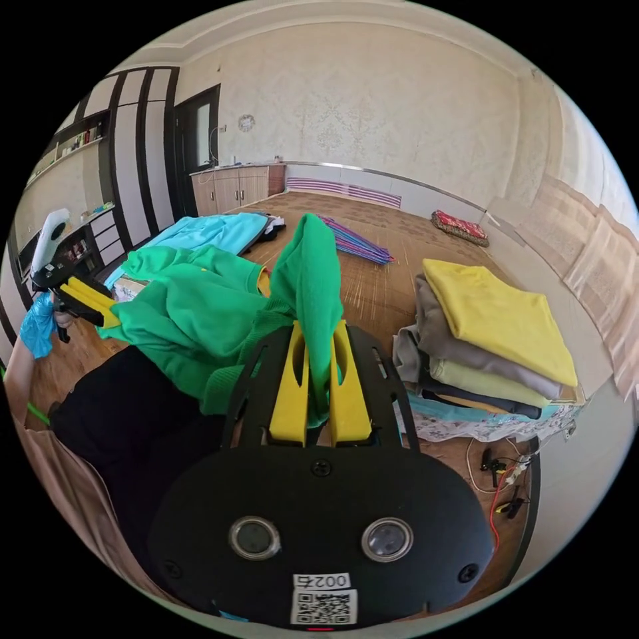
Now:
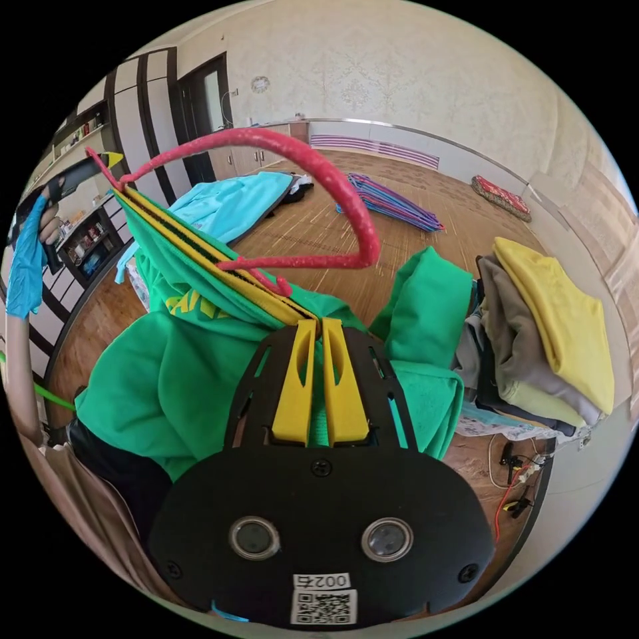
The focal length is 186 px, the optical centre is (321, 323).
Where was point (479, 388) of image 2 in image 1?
[419, 379]
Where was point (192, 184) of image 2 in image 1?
[175, 217]
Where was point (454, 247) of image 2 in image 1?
[404, 275]
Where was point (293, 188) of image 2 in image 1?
[267, 228]
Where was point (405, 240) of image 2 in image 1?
[359, 272]
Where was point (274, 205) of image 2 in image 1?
[251, 243]
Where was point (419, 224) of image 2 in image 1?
[372, 258]
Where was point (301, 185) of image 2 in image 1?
[274, 226]
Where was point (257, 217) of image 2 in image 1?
[236, 252]
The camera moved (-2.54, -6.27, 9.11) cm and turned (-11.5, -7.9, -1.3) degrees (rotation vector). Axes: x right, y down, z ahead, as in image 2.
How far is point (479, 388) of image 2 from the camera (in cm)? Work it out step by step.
In image 1: (419, 379)
Lens distortion: too large to triangulate
Depth: about 24.6 cm
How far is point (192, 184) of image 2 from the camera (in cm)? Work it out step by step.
In image 1: (175, 217)
Lens distortion: too large to triangulate
Depth: about 252.7 cm
